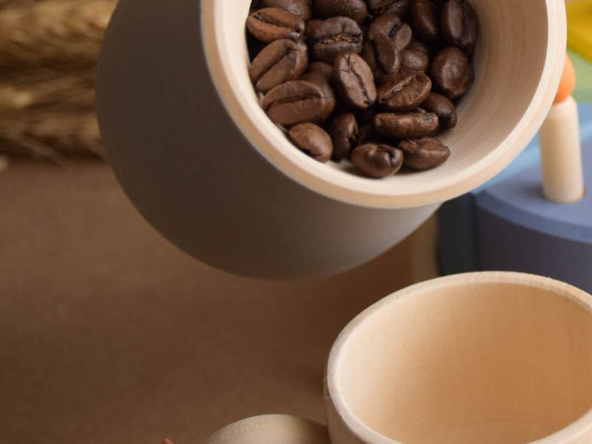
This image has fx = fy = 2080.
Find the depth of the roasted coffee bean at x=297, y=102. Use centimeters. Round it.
41
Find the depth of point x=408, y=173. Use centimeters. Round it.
42
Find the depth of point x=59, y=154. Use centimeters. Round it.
67
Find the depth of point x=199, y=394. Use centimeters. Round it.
54
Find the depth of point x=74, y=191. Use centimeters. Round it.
64
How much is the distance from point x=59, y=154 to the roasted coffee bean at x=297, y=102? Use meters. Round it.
0.27
